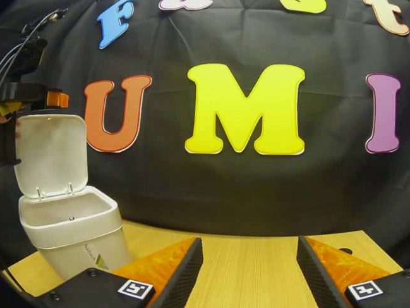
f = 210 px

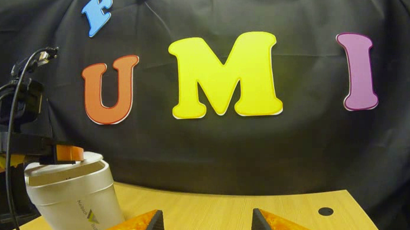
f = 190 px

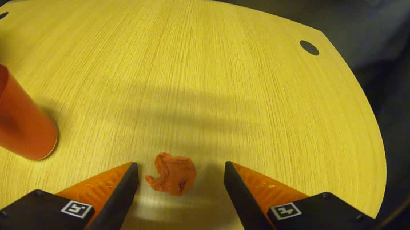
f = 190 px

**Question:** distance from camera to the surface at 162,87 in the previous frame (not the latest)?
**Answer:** Approx. 64.3cm.

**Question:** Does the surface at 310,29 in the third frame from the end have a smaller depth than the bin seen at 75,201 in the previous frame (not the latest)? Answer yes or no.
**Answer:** No.

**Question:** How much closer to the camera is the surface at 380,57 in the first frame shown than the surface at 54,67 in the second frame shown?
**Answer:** 37.3cm.

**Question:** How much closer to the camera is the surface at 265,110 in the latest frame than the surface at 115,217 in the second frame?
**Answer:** 13.1cm.

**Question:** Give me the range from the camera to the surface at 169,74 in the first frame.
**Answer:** Approx. 62.4cm.

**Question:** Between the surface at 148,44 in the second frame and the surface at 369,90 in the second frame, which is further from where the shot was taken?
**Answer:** The surface at 148,44 in the second frame.

